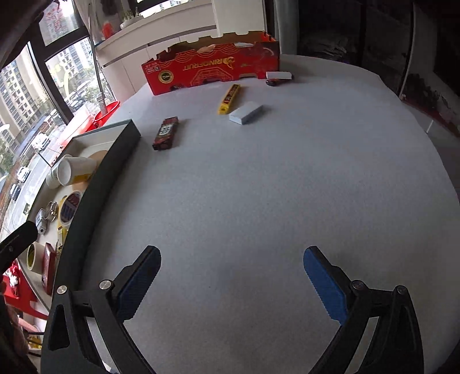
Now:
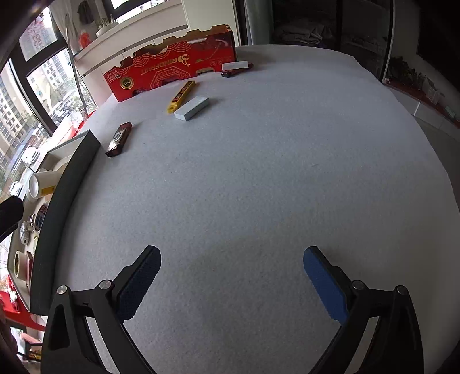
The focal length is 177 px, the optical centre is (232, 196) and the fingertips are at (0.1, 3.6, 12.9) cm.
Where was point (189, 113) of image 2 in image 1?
[245, 117]
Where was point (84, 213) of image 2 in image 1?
[125, 208]
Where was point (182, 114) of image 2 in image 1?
[239, 117]
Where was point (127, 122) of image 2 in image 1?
[173, 117]
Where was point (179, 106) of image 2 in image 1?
[233, 109]
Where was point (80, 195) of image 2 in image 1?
[119, 188]
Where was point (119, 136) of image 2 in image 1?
[167, 130]
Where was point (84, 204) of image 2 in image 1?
[126, 198]
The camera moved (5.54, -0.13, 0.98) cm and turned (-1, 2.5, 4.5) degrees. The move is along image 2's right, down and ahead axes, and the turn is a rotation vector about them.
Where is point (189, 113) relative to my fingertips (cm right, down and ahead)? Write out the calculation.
In image 1: (245, 117)
Lens distortion: too large to triangulate
Depth by eye ≈ 20.6 cm
Right of the camera ≈ -5.6 cm
Down from the camera ≈ -10.7 cm
From the fingertips = (right, down, depth) − fingertips = (-5.6, -10.7, 20.6) − (0.1, 3.6, 12.9) = (-5.7, -14.3, 7.7) cm
Between the fingers? no
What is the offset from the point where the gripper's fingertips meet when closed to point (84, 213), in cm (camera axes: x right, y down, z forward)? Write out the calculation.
In image 1: (125, 208)
Lens distortion: too large to triangulate
Depth by eye ≈ 16.1 cm
Right of the camera ≈ -18.2 cm
Down from the camera ≈ 2.0 cm
From the fingertips = (right, down, depth) − fingertips = (-18.2, 2.0, 16.1) − (0.1, 3.6, 12.9) = (-18.3, -1.6, 3.2) cm
Between the fingers? no
